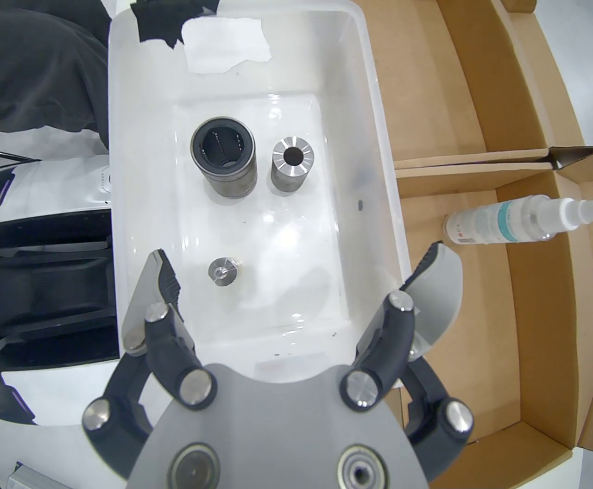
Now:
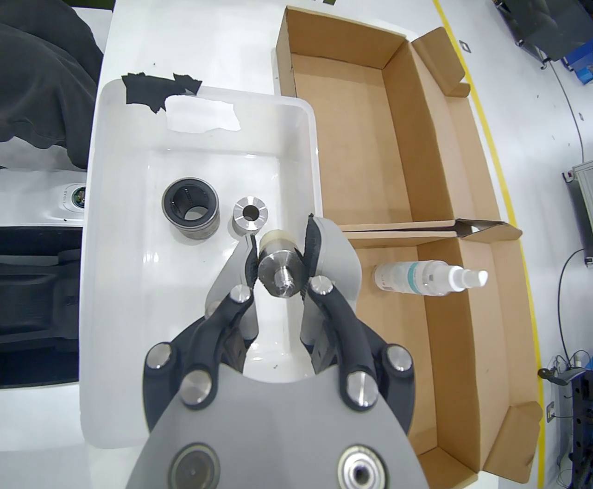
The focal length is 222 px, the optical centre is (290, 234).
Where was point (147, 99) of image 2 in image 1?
[161, 31]
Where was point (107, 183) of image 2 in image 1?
[128, 130]
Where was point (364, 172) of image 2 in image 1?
[422, 104]
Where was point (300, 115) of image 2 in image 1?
[345, 24]
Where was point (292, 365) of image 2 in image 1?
[352, 332]
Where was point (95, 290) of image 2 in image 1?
[128, 250]
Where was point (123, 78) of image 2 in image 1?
[132, 6]
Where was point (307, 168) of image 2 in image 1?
[361, 87]
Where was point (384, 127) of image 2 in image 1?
[442, 47]
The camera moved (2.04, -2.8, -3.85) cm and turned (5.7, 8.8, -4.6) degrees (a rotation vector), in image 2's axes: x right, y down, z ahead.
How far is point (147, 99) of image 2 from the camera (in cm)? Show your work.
In image 1: (161, 31)
Lens distortion: too large to triangulate
Depth by eye ≈ 20.4 cm
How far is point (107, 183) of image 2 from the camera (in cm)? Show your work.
In image 1: (128, 130)
Lens distortion: too large to triangulate
Depth by eye ≈ 18.6 cm
